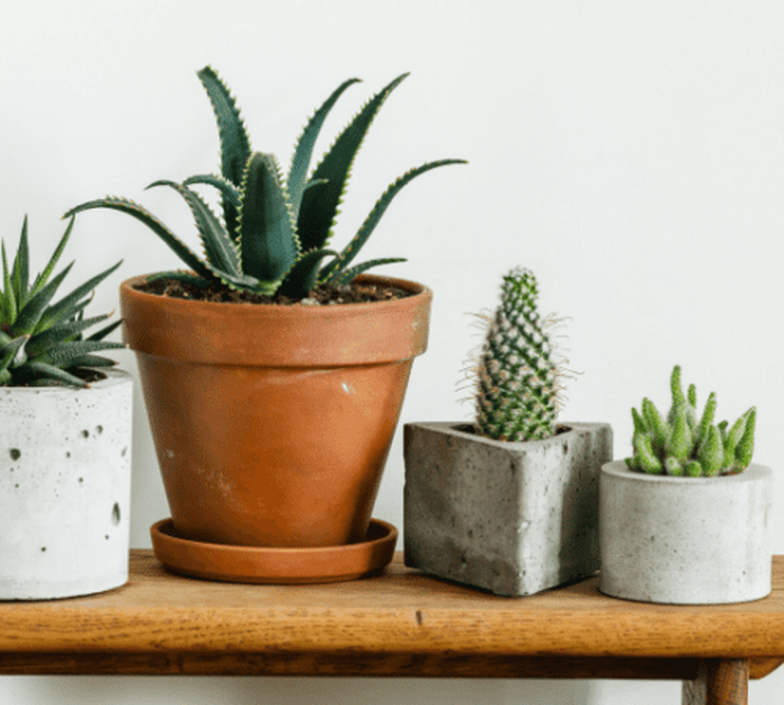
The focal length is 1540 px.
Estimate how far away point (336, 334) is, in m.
0.787
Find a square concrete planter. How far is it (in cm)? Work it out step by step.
Pixel: (504, 506)
Edge pixels: (405, 505), (598, 506)
Apparent span = sqrt((598 - 405)^2 + (506 - 505)^2) = 193 px
Actual span: about 10.1 cm
Depth = focal length * actual span / apparent span = 1540 * 10.1 / 193 = 80.6 cm
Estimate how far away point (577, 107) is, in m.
0.929
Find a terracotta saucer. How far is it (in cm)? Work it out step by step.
Pixel: (275, 560)
Edge pixels: (156, 556), (391, 560)
Apparent span = sqrt((391 - 156)^2 + (560 - 556)^2) = 235 px
Actual span: about 12.4 cm
Depth = focal length * actual span / apparent span = 1540 * 12.4 / 235 = 81.3 cm
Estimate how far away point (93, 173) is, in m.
0.917
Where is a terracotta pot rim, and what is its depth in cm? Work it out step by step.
Pixel: (276, 307)
Edge pixels: (126, 292), (430, 295)
Apparent span = sqrt((430 - 126)^2 + (295 - 292)^2) = 304 px
Actual span: about 15.4 cm
Depth = focal length * actual span / apparent span = 1540 * 15.4 / 304 = 78.0 cm
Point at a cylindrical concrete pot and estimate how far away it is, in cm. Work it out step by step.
Pixel: (684, 536)
Edge pixels: (599, 531), (769, 541)
Apparent span = sqrt((769 - 599)^2 + (541 - 531)^2) = 170 px
Actual span: about 8.5 cm
Depth = focal length * actual span / apparent span = 1540 * 8.5 / 170 = 77.0 cm
